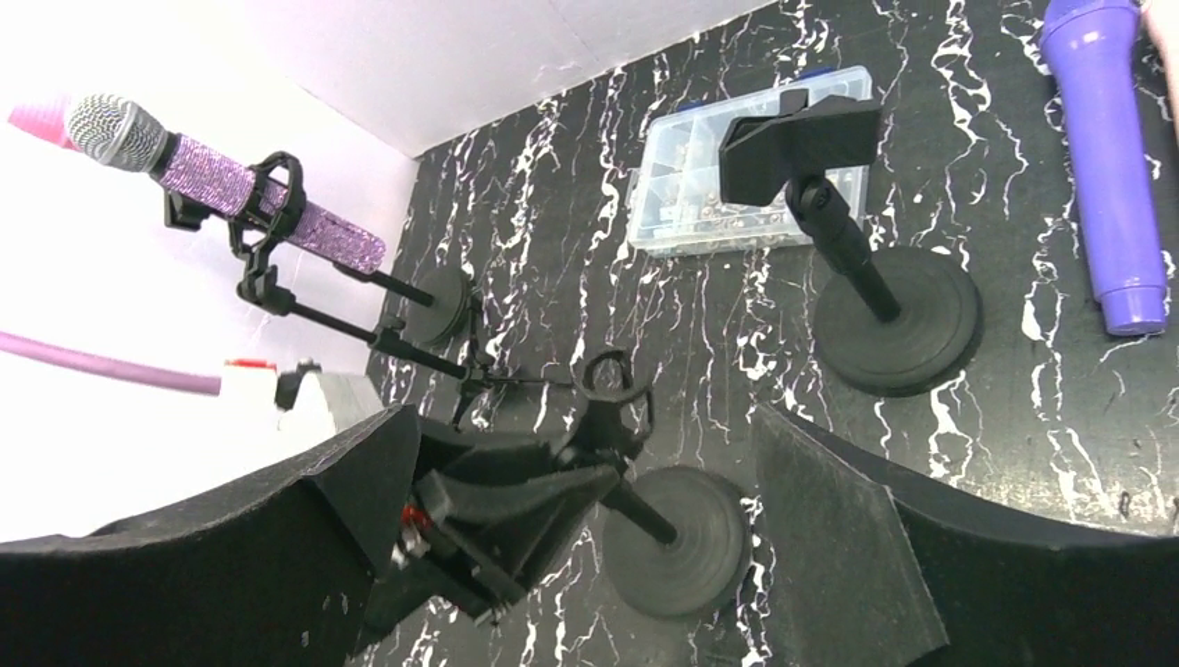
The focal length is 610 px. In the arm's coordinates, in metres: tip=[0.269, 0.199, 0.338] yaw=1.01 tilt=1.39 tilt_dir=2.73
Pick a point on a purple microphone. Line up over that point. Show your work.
Purple microphone: pixel (1090, 27)
Spot straight below the gripper: (900, 548)
Gap right in the picture ≈ 0.187 m
Gap up in the picture ≈ 0.287 m
Picture right, in the arm's axes = (cos(yaw), sin(yaw)) = (cos(1.01), sin(1.01)) = (0.532, 0.847)
Picture up, in the arm's axes = (-sin(yaw), cos(yaw)) = (-0.847, 0.532)
Move = gap right × picture right + gap up × picture up = 0.187 × (0.532, 0.847) + 0.287 × (-0.847, 0.532) = (-0.144, 0.311) m
Target = tip + move = (0.269, 0.199) + (-0.144, 0.311) = (0.125, 0.510) m
Distance to move = √((-0.144)² + 0.311²) = 0.343 m
Lined up before moving (within 0.02 m)? 0.343 ≥ 0.02, so no
